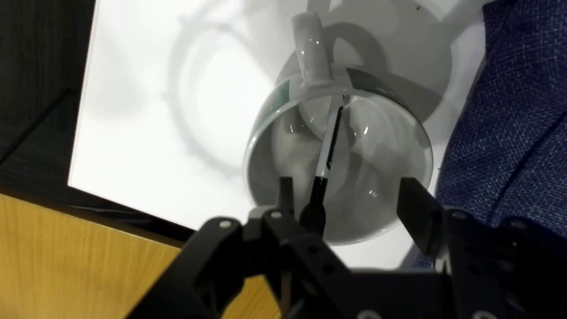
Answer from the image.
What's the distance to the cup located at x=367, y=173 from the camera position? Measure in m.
The depth is 0.259 m.
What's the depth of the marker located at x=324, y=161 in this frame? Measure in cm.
22.7 cm.
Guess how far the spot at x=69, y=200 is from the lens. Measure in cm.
Estimated at 32.6 cm.
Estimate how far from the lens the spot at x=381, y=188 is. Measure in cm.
24.4 cm or so.
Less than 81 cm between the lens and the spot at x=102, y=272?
Yes
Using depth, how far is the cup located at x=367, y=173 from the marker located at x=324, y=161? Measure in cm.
About 5.1 cm apart.
